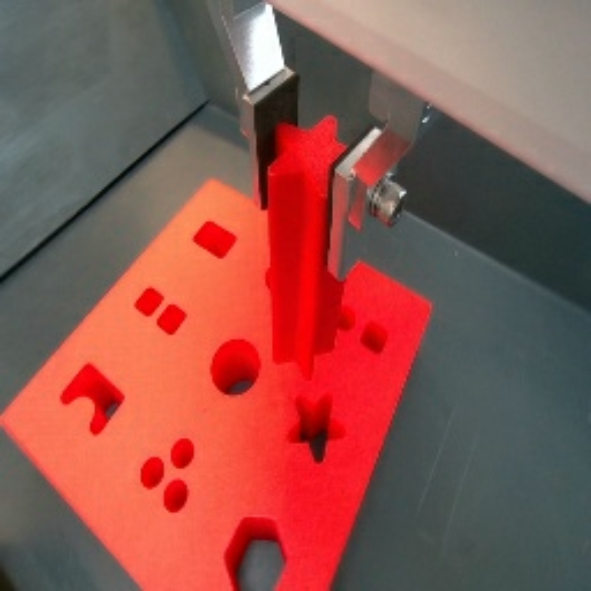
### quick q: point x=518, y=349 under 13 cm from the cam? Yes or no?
No

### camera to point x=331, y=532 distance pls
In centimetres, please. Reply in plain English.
It's roughly 21.0 cm from the lens.

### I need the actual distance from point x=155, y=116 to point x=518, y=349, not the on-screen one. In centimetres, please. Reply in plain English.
~45.9 cm

